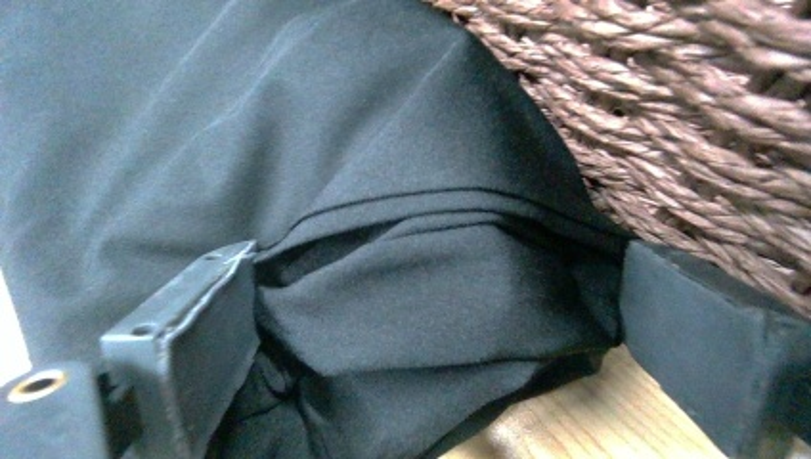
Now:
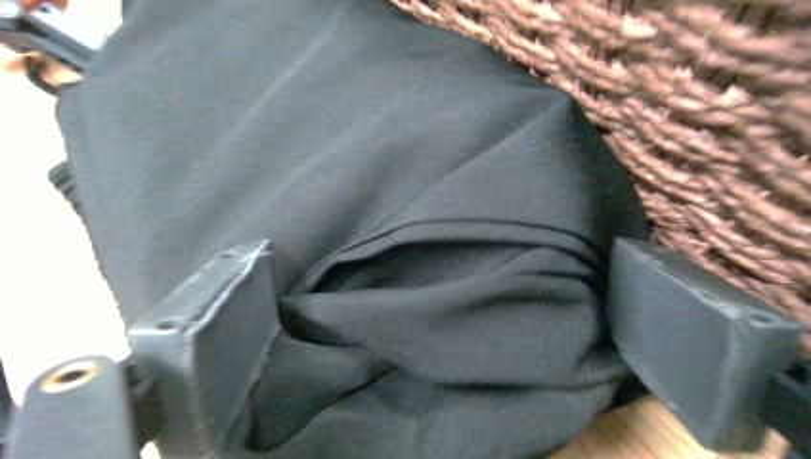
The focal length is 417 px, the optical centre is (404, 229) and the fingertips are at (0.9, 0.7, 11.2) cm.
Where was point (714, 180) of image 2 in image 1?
[649, 123]
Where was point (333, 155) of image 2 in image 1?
[233, 120]
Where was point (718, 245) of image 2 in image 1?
[667, 203]
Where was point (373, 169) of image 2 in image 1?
[273, 137]
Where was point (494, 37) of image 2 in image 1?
out of view
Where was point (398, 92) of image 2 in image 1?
[298, 44]
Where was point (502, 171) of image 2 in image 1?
[419, 139]
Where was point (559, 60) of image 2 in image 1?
[474, 2]
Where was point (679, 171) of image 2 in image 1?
[613, 116]
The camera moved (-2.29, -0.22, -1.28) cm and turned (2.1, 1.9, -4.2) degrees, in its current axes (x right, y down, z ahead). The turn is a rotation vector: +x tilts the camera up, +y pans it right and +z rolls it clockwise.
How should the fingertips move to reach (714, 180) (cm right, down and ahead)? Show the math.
Same point in image 1: (649, 123)
Lens distortion: small
With the camera's turn undone = (649, 123) rotated by (-2.1, -1.9, 4.2) degrees = (635, 158)
Disparity in x = 635 - 714 = -79 px
Pixels from centre = 635 - 404 = 231 px
Depth = (focal length × move right - pixels from centre × move ahead) / disparity = (417 × (-2.29) - 231 × (-1.28)) / (-79) = (-954.93 - (-295.68)) / (-79) = -659.25 / (-79) = 8.3 cm
Right of the camera = (x - centre x) × depth / focal length = (714 - 404) × 8.3 / 417 = 6.2 cm
Down from the camera = (y - centre y) × depth / focal length = (180 - 229) × 8.3 / 417 = -1.0 cm
From the fingertips = (right, down, depth) - fingertips = (6.2, -1.0, 8.3) - (0.9, 0.7, 11.2) = (5.3, -1.7, -2.9) cm
Between the fingers? no
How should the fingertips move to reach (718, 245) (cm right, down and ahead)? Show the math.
Same point in image 1: (667, 203)
Lens distortion: small
With the camera's turn undone = (667, 203) rotated by (-2.1, -1.9, 4.2) degrees = (648, 237)
Disparity in x = 648 - 718 = -70 px
Pixels from centre = 648 - 404 = 244 px
Depth = (focal length × move right - pixels from centre × move ahead) / disparity = (417 × (-2.29) - 244 × (-1.28)) / (-70) = (-954.93 - (-312.32)) / (-70) = -642.61 / (-70) = 9.2 cm
Right of the camera = (x - centre x) × depth / focal length = (718 - 404) × 9.2 / 417 = 6.9 cm
Down from the camera = (y - centre y) × depth / focal length = (245 - 229) × 9.2 / 417 = 0.4 cm
From the fingertips = (right, down, depth) - fingertips = (6.9, 0.4, 9.2) - (0.9, 0.7, 11.2) = (6.0, -0.3, -2.0) cm
Between the fingers? no
